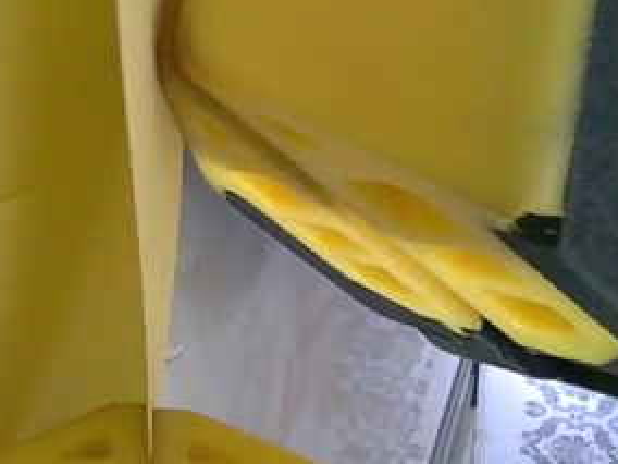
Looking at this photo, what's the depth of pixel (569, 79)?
approximately 8.1 cm
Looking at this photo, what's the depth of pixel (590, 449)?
approximately 67.7 cm
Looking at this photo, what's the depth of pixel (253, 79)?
approximately 8.3 cm
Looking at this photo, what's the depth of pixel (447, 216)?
approximately 8.7 cm
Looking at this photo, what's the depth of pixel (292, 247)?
approximately 12.9 cm
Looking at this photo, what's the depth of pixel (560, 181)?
approximately 8.1 cm
